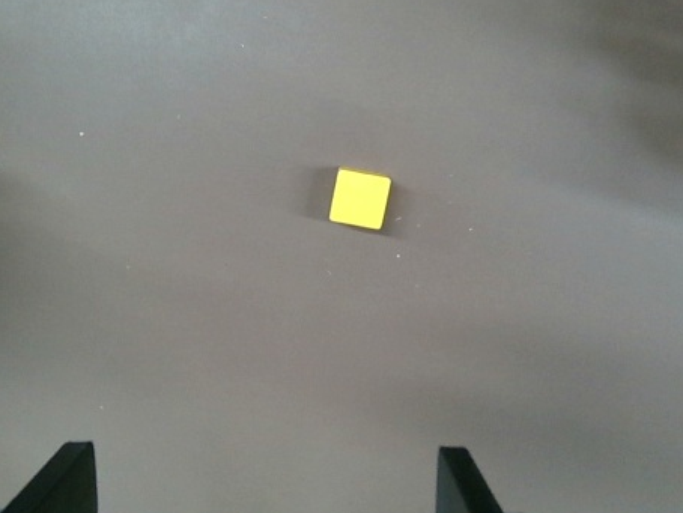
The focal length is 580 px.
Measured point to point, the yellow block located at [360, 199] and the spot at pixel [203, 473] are 0.368 m apart.
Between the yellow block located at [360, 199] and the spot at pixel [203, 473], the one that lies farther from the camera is the spot at pixel [203, 473].
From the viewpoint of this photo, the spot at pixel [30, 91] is 0.583 m away.
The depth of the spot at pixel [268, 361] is 0.637 m.
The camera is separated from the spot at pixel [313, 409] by 0.648 m.
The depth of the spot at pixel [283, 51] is 0.569 m.
